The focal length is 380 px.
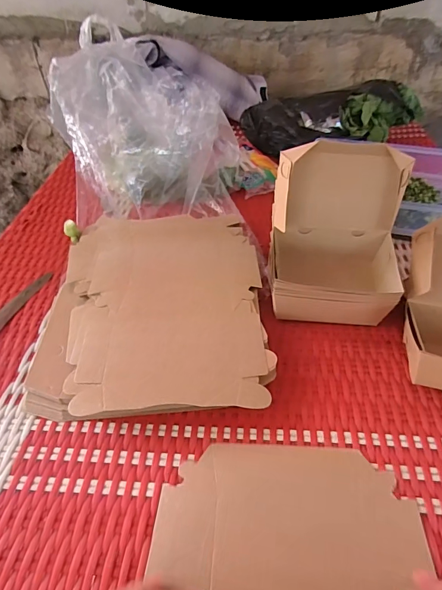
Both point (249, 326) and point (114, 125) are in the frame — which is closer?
point (249, 326)

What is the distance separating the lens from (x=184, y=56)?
2.793 feet

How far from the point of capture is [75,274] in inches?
20.25

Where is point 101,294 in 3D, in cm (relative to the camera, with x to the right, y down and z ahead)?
(-15.1, -0.1, 48.5)

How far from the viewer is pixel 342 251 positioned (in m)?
0.486

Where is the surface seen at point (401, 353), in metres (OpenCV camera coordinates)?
(0.207, 0.067, 0.441)

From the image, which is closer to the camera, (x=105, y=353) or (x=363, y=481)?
(x=363, y=481)

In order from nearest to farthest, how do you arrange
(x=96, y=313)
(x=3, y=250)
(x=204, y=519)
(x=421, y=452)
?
(x=204, y=519), (x=421, y=452), (x=96, y=313), (x=3, y=250)

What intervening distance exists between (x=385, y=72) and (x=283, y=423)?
1.095 metres

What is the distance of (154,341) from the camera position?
1.401 feet

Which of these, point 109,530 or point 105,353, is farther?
point 105,353

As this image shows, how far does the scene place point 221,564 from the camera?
292 millimetres

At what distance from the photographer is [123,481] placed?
1.154ft

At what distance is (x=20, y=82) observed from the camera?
3.840 ft

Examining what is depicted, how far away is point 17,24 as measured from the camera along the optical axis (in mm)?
1055

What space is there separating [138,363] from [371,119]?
696 millimetres

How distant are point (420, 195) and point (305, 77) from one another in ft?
2.144

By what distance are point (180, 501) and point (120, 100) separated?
599 millimetres

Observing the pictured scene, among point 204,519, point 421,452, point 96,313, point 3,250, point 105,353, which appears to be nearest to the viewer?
point 204,519

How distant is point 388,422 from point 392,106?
2.179 ft

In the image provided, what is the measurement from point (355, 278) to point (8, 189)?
1.363 m

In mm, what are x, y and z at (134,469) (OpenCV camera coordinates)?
(-80, 163, 359)

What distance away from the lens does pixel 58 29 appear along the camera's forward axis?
105.0 cm
